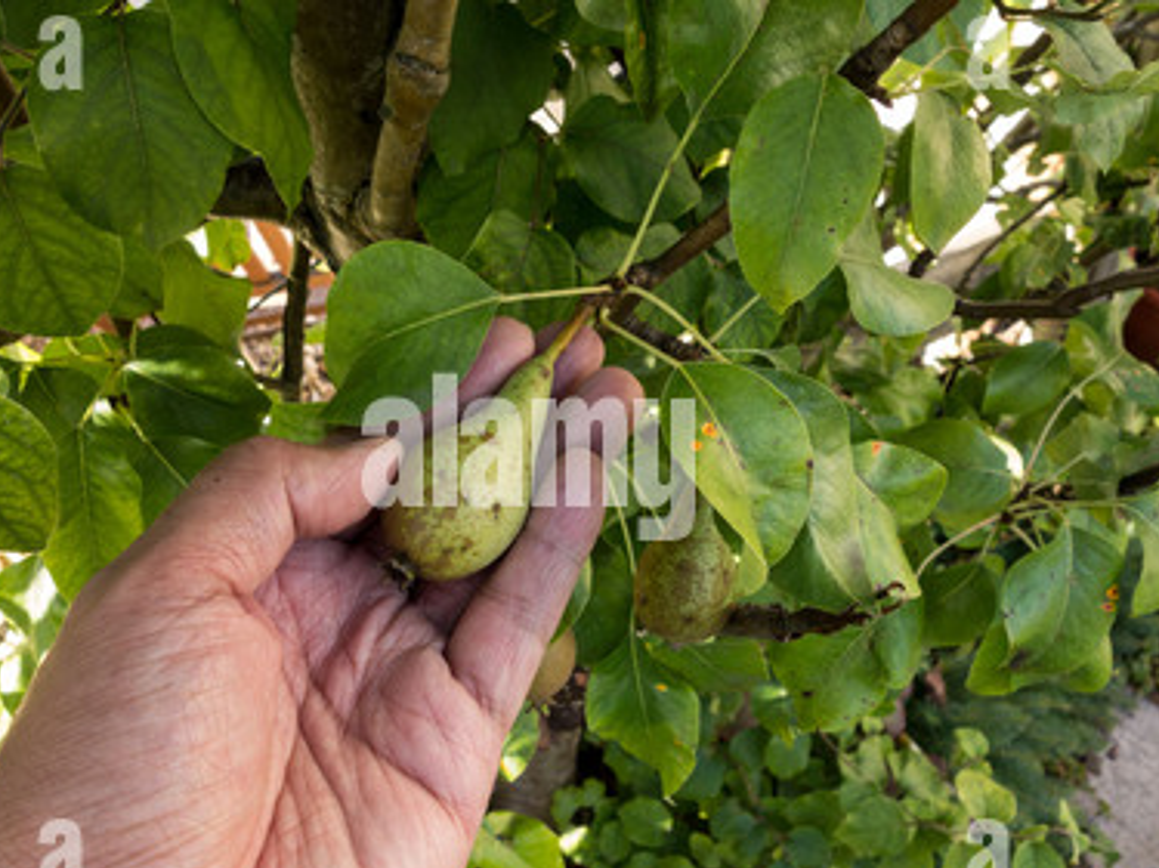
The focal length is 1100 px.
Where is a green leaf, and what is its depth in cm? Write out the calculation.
Pixel: (802, 183)
Edges: (771, 304), (832, 75)
Span in pixels = √((832 - 771)² + (304 - 75)²) = 237 px
Actual span ≈ 6.2 cm
Depth = focal length · actual span / span in pixels = 1100 · 6.2 / 237 = 28.8 cm
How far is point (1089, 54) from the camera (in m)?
0.324
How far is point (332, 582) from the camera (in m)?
0.429
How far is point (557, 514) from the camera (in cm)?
41.0
